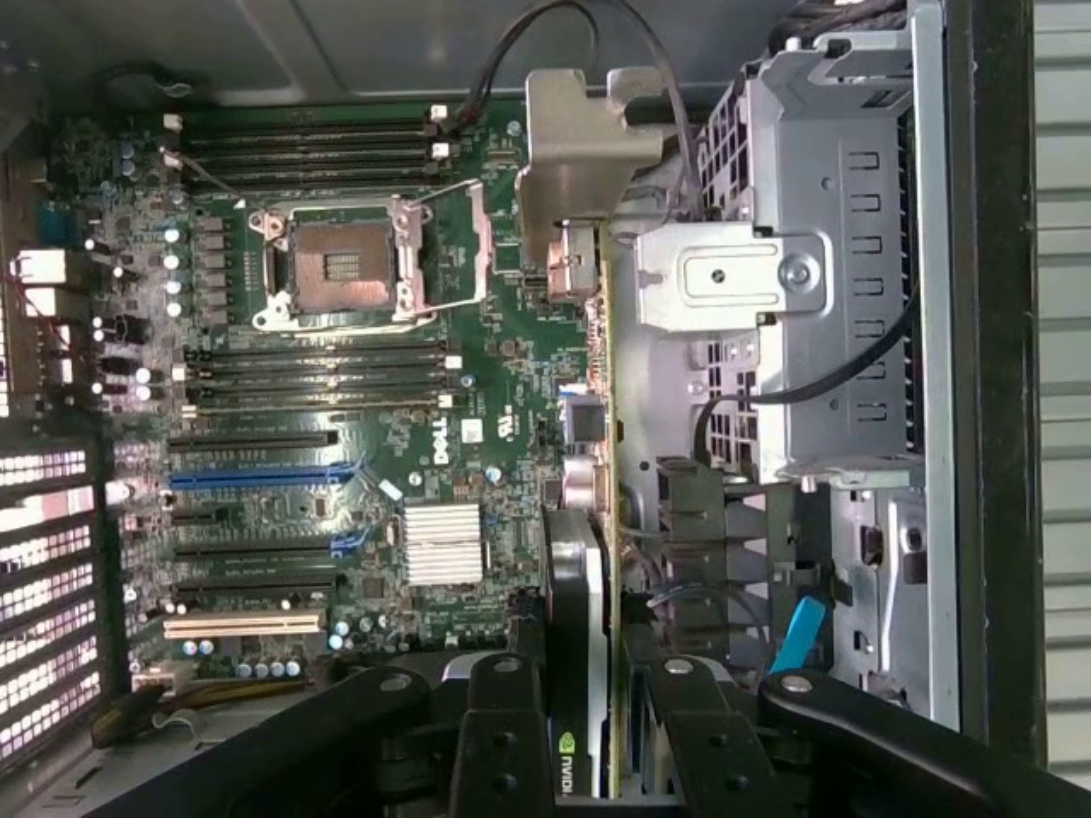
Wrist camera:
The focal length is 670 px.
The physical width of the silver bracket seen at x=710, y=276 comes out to 4.8 cm.
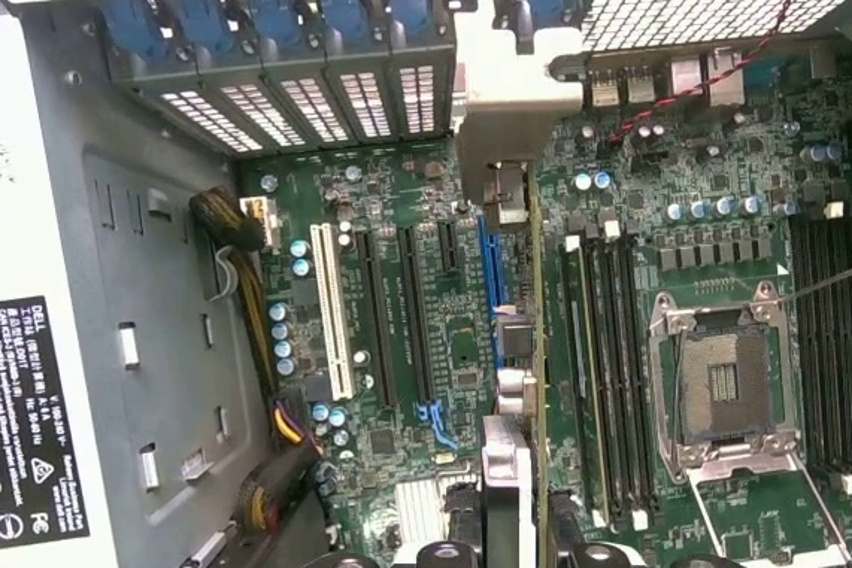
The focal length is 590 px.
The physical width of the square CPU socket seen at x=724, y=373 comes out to 4.8 cm.
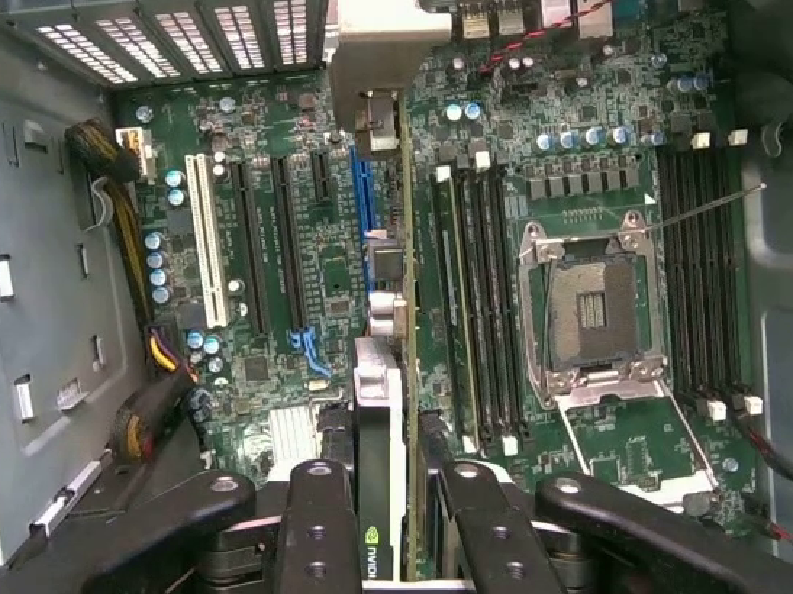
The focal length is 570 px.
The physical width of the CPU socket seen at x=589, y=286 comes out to 7.7 cm.
